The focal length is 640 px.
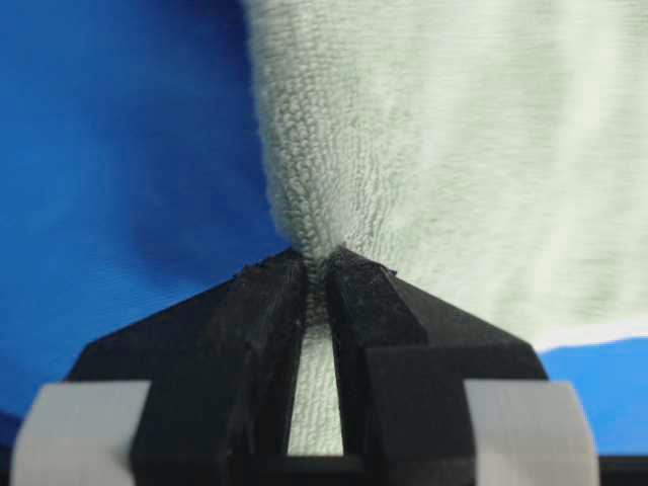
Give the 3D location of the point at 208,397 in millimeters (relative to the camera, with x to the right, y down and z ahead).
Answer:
(-13, 20, 79)

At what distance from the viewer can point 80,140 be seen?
0.582 feet

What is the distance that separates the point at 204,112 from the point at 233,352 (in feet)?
0.363

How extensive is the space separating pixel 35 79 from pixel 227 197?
62 mm

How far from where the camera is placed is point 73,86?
0.173 m

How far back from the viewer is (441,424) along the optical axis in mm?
75

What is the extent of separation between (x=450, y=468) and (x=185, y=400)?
0.105 ft

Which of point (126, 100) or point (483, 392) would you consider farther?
point (126, 100)

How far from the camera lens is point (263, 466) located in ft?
0.265

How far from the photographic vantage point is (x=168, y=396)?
0.078m

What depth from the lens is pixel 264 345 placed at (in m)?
0.094

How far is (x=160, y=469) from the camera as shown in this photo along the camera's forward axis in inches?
2.78

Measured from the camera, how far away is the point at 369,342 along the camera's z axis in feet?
0.312

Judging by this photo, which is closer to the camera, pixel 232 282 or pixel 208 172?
pixel 232 282

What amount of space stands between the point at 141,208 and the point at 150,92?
3.3cm

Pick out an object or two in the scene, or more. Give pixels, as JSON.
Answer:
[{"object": "terry cloth", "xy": [446, 142]}]

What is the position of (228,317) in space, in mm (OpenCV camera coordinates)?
(-14, 13, 104)

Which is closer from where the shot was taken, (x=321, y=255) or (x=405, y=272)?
(x=321, y=255)
